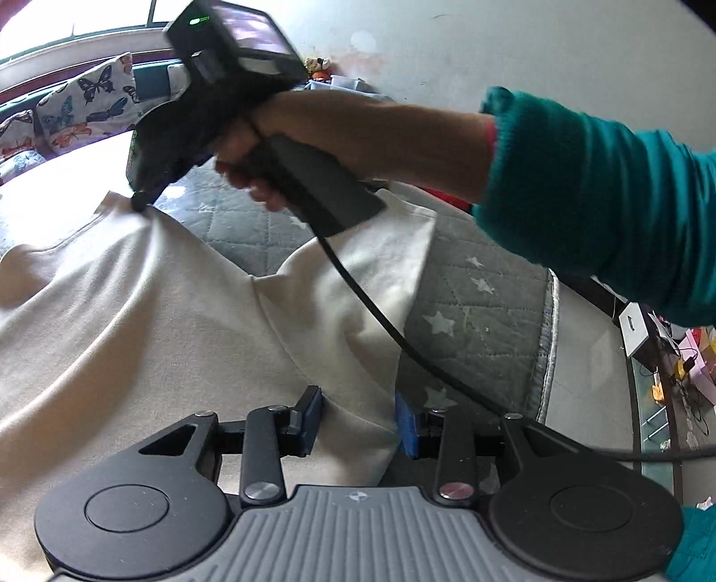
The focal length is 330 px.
Depth of the spot at pixel 607,425 from the viewer, in cm? Roughly is fine.
112 cm
Please tell me whether the spot at pixel 480,360 or the spot at pixel 238,173 is farther from the camera.
the spot at pixel 480,360
What's the range from the camera to the spot at pixel 126,93, in cm? Roughly is fine.
119 cm
